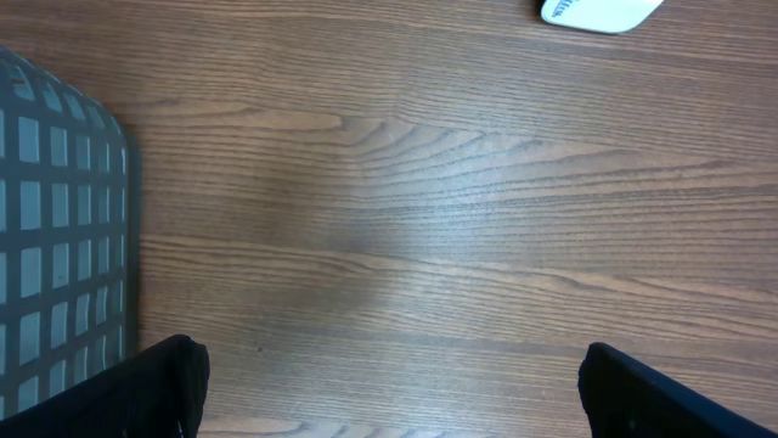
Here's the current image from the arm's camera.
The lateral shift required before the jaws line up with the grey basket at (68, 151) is 0.195 m left.
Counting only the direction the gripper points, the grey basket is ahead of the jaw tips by 0.160 m.
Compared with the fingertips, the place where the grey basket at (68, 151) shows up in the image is higher.
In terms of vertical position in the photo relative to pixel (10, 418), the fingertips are further up.
